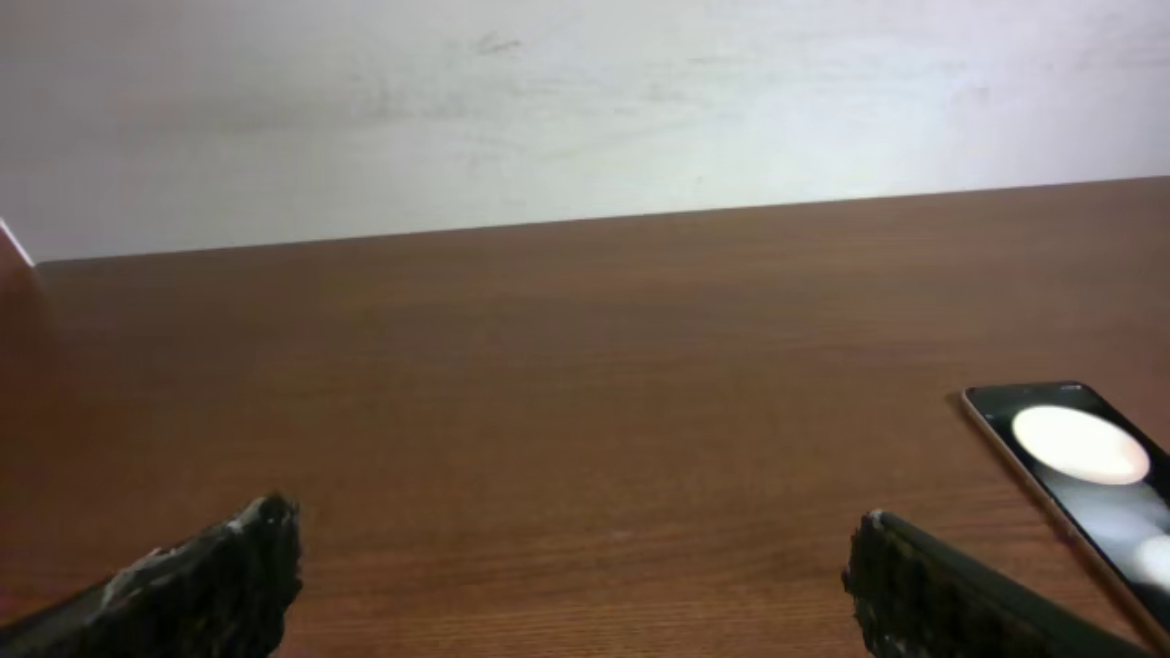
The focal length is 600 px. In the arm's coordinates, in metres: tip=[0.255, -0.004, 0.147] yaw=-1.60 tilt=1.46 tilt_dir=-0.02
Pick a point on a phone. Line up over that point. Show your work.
Phone: at (1090, 465)
Where the gripper would land: below the picture
Gap right in the picture ≈ 0.241 m
Gap up in the picture ≈ 0.151 m
Picture right, in the arm's axes = (cos(yaw), sin(yaw)) = (cos(-1.60), sin(-1.60)) = (-0.029, -1.000)
Picture up, in the arm's axes = (-sin(yaw), cos(yaw)) = (1.000, -0.029)
Move = gap right · picture right + gap up · picture up = 0.241 · (-0.029, -1.000) + 0.151 · (1.000, -0.029) = (0.144, -0.245) m
New position = tip + move = (0.255, -0.004) + (0.144, -0.245) = (0.399, -0.249) m
Length of the move = √(0.144² + (-0.245)²) = 0.284 m
Lined up before moving (within 0.02 m)? 0.284 ≥ 0.02, so no
